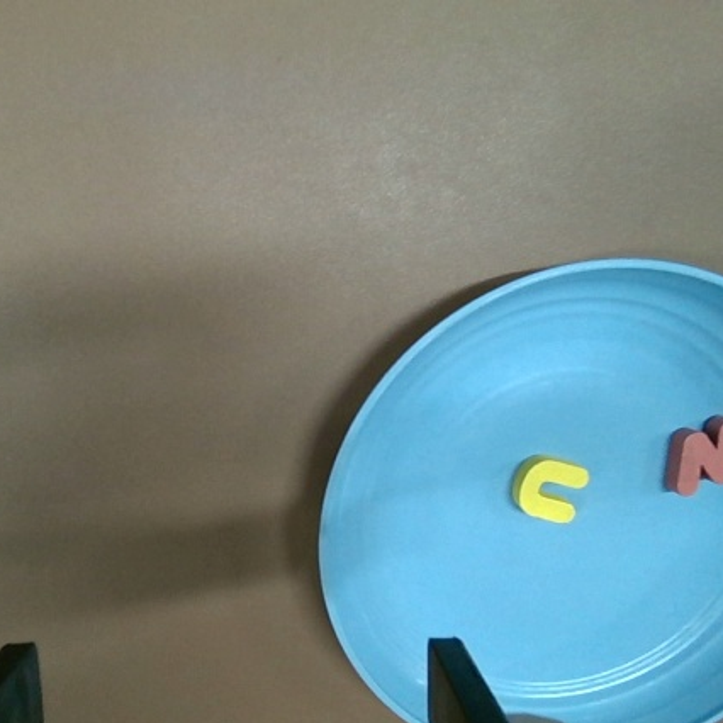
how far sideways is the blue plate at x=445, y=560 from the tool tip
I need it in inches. Looks like 3.0 inches right.
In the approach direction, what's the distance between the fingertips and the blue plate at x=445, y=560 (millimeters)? That'd be 90 millimeters.
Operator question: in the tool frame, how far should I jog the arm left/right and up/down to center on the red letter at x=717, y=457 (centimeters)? In the gripper frame, pointing the fingers straight at the red letter at x=717, y=457 calls for a shift of 17.5 centimeters right and 3.3 centimeters up.
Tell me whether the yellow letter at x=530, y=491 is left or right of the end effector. My answer: right.
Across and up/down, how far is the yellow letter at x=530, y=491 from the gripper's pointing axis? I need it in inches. Move the gripper 4.1 inches right and 0.8 inches up.
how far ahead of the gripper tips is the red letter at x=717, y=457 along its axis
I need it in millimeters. Estimated 82 millimeters.
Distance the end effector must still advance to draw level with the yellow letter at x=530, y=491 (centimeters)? Looks like 8.1 centimeters.
